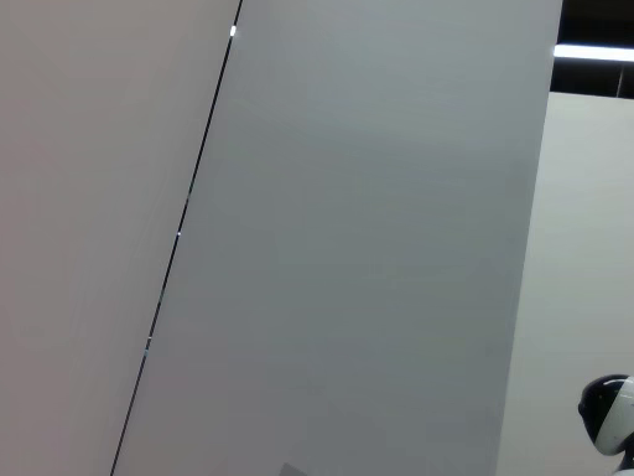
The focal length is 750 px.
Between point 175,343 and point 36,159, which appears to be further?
point 175,343

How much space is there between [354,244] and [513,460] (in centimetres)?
175.9

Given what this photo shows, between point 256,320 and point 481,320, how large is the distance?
24.6 centimetres

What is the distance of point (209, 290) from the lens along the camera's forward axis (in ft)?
2.85

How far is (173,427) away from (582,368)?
1.97m

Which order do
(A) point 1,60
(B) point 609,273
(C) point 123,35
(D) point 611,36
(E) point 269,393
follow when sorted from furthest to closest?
(D) point 611,36
(B) point 609,273
(E) point 269,393
(C) point 123,35
(A) point 1,60

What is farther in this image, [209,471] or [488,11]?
[488,11]

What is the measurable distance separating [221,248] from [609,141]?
7.288 feet

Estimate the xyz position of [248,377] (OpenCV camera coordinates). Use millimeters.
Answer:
(-76, 154, 830)

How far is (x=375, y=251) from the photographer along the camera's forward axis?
851mm

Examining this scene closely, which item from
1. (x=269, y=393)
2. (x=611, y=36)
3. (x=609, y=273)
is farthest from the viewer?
(x=611, y=36)

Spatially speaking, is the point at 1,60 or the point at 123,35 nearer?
the point at 1,60

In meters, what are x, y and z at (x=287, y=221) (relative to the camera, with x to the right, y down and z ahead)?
(-0.034, -0.020, 0.878)

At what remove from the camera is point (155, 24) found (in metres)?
0.78

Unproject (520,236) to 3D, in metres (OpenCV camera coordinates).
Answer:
(0.222, -0.002, 0.833)

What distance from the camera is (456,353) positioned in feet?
2.64

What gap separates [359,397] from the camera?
805mm

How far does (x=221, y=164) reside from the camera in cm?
91.5

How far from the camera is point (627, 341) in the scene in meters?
2.50

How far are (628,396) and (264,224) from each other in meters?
1.43

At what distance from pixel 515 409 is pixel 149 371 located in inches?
72.09

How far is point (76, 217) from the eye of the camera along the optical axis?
0.69 metres

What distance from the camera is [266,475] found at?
0.80 metres
